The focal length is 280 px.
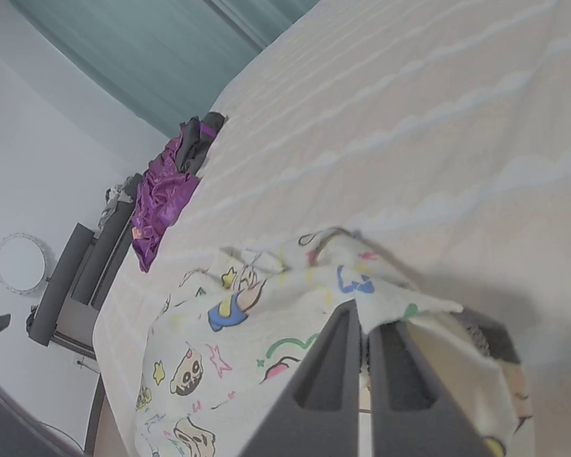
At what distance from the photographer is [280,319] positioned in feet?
0.469

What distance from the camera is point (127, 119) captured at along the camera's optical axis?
2.351 metres

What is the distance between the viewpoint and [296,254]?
169mm

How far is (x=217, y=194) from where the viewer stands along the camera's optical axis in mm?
470

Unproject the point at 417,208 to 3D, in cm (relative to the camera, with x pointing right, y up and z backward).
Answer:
(7.4, 0.9, -14.6)

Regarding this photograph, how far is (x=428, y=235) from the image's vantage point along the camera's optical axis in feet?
0.435

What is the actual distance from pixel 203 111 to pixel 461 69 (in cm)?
230.5

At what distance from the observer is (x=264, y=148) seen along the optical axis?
0.398m

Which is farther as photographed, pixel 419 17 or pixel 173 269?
pixel 173 269

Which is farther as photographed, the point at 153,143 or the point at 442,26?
the point at 153,143

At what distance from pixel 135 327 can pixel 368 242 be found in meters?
0.523

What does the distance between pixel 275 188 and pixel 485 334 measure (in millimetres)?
246

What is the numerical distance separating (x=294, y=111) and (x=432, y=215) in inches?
11.90

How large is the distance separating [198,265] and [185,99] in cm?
211.9

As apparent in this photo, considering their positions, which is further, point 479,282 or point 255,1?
point 255,1

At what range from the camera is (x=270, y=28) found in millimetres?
1327

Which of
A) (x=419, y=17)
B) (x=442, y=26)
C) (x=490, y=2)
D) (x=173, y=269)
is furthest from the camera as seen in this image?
(x=173, y=269)

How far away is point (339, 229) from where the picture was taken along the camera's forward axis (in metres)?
0.169

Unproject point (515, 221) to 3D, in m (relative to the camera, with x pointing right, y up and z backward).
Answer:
(0.100, -0.002, -0.096)

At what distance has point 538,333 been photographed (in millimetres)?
75

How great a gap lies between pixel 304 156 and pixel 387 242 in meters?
0.162

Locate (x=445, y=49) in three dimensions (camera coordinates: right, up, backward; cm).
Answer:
(13.4, 15.2, -17.6)

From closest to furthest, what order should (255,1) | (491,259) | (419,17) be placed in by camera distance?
1. (491,259)
2. (419,17)
3. (255,1)
